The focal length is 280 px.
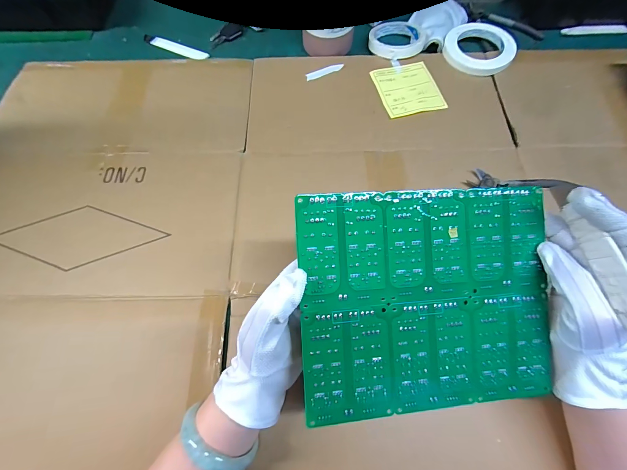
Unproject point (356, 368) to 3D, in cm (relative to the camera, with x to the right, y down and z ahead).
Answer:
(3.3, 10.4, 22.0)

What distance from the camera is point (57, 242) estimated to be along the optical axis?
35.7 centimetres

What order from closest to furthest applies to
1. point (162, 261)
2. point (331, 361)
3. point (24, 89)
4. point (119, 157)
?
point (331, 361) → point (162, 261) → point (119, 157) → point (24, 89)

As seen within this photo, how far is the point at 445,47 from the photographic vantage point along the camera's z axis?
0.48 metres

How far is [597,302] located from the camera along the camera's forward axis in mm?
204

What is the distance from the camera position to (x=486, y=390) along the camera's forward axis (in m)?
0.23

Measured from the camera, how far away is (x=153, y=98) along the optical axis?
45.3cm

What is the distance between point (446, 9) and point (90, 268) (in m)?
0.68

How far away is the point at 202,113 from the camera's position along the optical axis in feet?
1.47

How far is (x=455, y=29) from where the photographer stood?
0.49 meters

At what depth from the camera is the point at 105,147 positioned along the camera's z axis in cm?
41.4

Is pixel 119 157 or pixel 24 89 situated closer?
pixel 119 157

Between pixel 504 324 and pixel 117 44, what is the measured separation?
0.72 m

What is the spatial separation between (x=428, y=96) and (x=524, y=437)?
44.6 centimetres

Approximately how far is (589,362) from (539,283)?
0.06m

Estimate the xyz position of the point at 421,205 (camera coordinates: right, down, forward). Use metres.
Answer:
(0.086, -0.024, 0.227)

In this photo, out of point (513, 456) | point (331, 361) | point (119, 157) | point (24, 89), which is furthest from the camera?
point (24, 89)

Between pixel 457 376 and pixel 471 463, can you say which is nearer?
pixel 457 376

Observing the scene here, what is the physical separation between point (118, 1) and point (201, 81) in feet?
0.96

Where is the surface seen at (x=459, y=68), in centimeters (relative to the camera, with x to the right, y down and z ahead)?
(23.9, -27.4, 46.7)

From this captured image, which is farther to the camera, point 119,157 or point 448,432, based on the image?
point 119,157

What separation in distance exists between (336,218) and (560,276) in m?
0.18

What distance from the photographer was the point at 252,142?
0.42 meters
